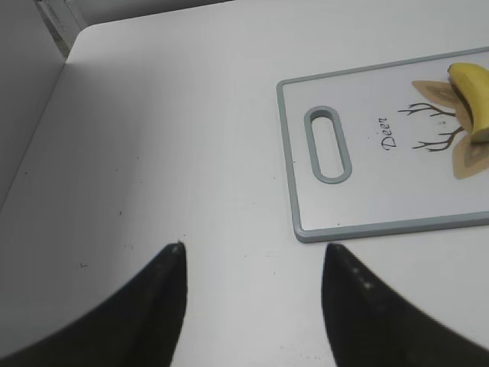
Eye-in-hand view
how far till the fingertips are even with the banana 308 millimeters
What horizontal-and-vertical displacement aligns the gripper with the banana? 230 millimeters to the right; 26 millimeters up
